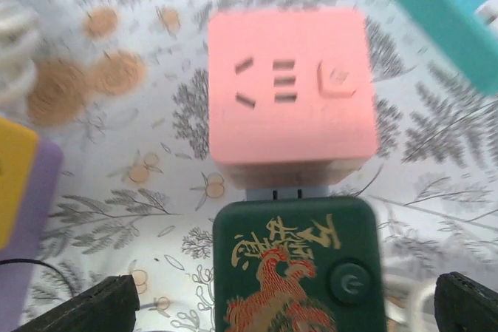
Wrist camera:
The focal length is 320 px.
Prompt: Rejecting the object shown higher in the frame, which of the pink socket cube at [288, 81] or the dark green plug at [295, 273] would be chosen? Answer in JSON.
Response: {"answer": "the dark green plug"}

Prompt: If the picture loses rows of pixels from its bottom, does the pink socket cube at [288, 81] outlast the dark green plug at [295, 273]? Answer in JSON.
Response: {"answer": "yes"}

